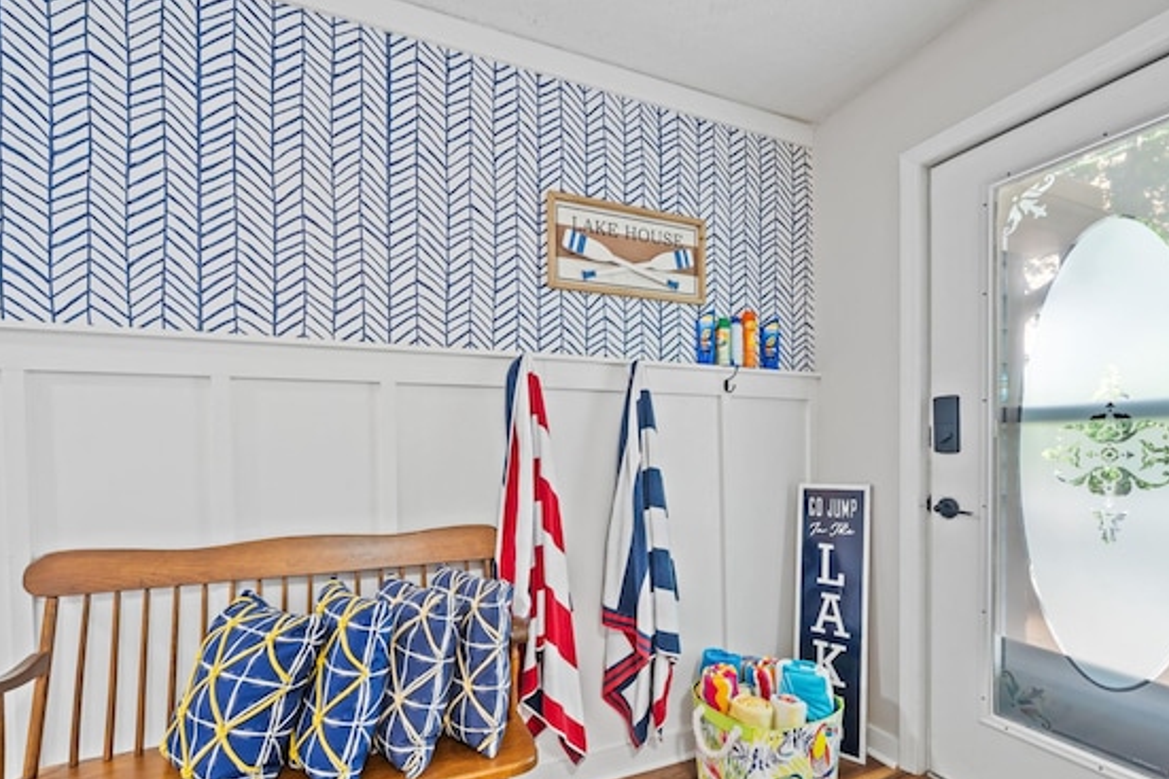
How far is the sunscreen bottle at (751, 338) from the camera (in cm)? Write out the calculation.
Opposite edges: (749, 308), (752, 368)
Actual size ≈ 22.3 cm
Size in the image = sqrt((752 - 749)^2 + (368 - 308)^2) = 60 px
Focal length ≈ 580 px
Distance from the camera = focal length * actual size / size in the image = 580 * 22.3 / 60 = 215.6 cm
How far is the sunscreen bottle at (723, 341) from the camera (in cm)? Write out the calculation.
Opposite edges: (723, 317), (723, 366)
Actual size ≈ 18.0 cm
Size in the image = 366 - 317 = 49 px
Distance from the camera = focal length * actual size / size in the image = 580 * 18.0 / 49 = 213.1 cm
